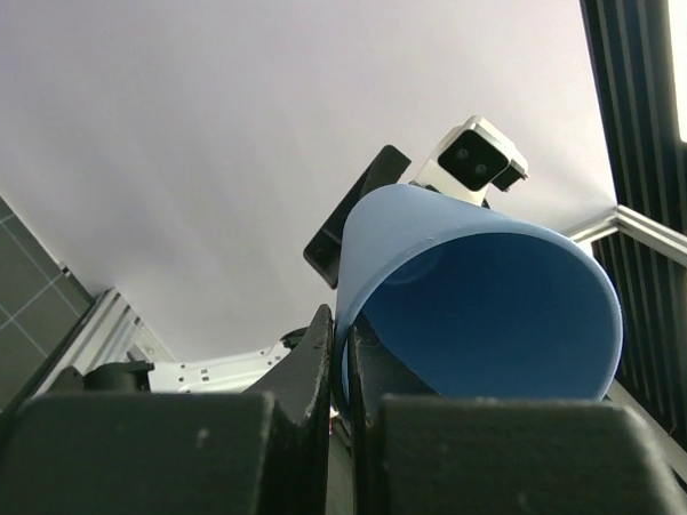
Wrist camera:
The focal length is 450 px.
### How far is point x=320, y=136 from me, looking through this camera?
738 mm.

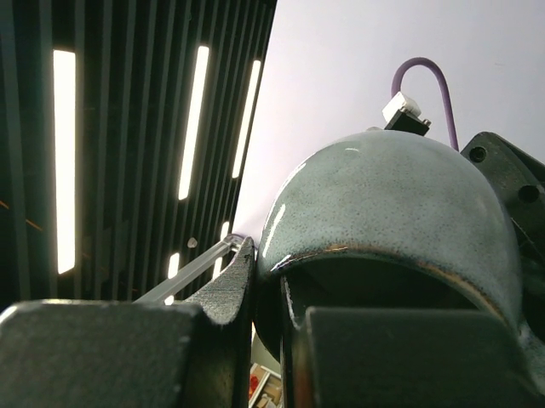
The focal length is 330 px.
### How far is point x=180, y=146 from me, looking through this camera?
2220 mm.

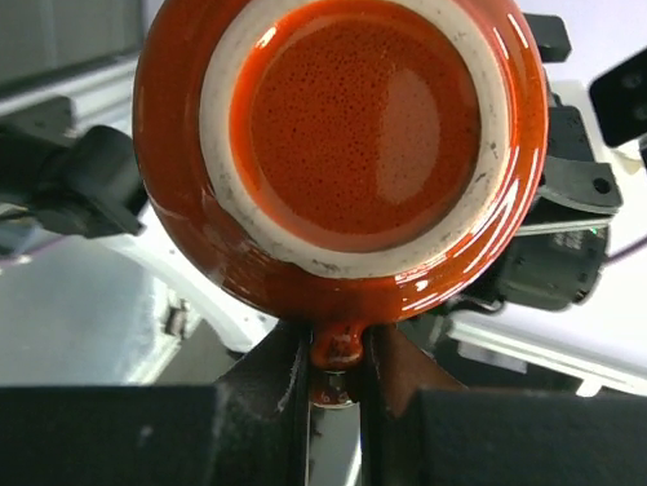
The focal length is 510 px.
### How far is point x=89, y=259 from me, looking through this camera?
644 mm.

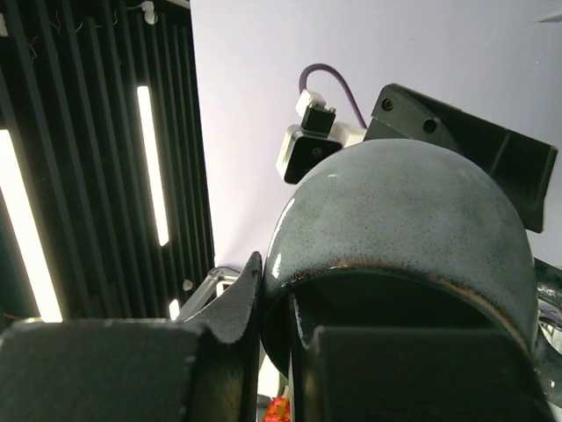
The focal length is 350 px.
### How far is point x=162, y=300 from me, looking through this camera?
2374 mm.

